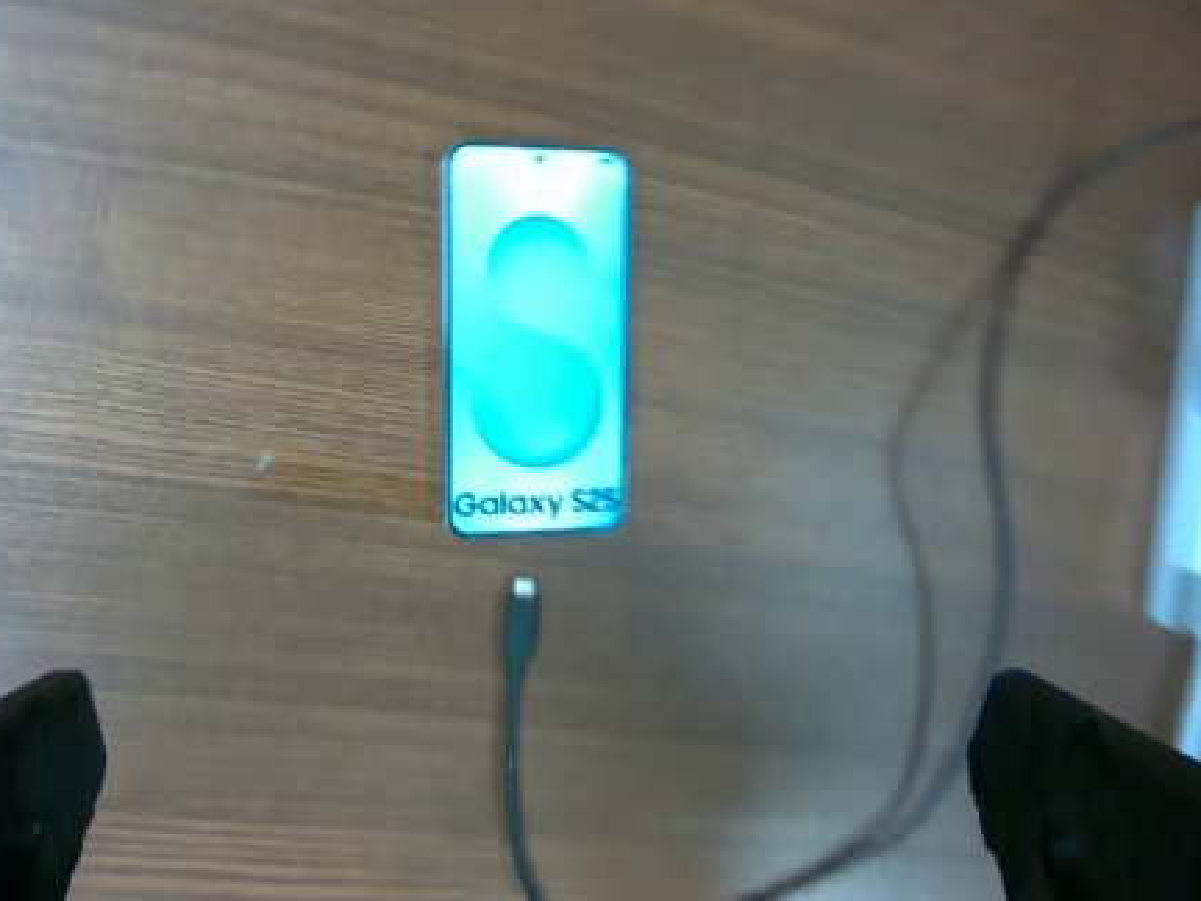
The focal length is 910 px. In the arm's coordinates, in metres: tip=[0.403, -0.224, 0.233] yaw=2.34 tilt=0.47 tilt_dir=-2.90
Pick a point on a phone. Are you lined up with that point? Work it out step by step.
Phone: at (537, 207)
Where the gripper would land: (375, 458)
Gap right in the picture ≈ 0.058 m
Gap up in the picture ≈ 0.094 m
Picture right, in the arm's axes = (cos(yaw), sin(yaw)) = (cos(2.34), sin(2.34)) = (-0.696, 0.718)
Picture up, in the arm's axes = (-sin(yaw), cos(yaw)) = (-0.718, -0.696)
Move = gap right × picture right + gap up × picture up = 0.058 × (-0.696, 0.718) + 0.094 × (-0.718, -0.696) = (-0.108, -0.024) m
Goal = tip + move = (0.403, -0.224) + (-0.108, -0.024) = (0.295, -0.248) m
Distance to move = √((-0.108)² + (-0.024)²) = 0.111 m
Lined up (within 0.02 m)? 0.111 ≥ 0.02, so no
